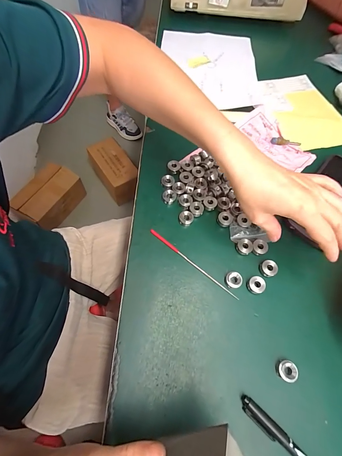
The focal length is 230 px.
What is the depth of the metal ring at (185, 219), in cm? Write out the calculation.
Opposite edges: (186, 210), (186, 226)
Actual span ≈ 2.2 cm
Span in pixels = 226 - 210 = 16 px
Distance = focal length · actual span / span in pixels = 230 · 2.2 / 16 = 31.6 cm
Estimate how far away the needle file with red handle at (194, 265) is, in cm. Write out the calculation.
Opposite edges: (150, 230), (238, 300)
Actual span ≈ 14.2 cm
Span in pixels = √((238 - 150)² + (300 - 230)²) = 112 px
Distance = focal length · actual span / span in pixels = 230 · 14.2 / 112 = 29.2 cm
